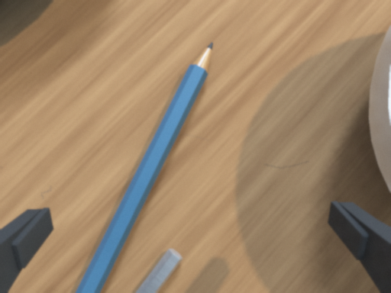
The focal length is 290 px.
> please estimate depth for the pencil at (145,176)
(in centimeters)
roughly 11.4 cm
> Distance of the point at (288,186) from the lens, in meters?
roughly 0.130 m
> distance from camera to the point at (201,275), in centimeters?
roughly 12.4 cm
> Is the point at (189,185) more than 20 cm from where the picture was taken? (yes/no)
no
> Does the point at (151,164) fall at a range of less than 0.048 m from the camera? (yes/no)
no
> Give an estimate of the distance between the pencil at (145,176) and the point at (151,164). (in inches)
roughly 0.2 in
